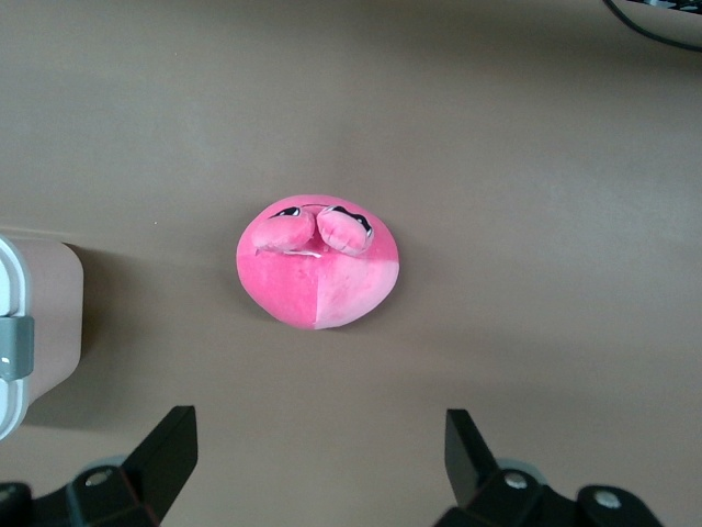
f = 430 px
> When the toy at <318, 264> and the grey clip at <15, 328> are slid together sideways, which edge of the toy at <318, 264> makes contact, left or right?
left
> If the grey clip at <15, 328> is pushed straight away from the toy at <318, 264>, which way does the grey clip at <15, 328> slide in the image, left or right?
left
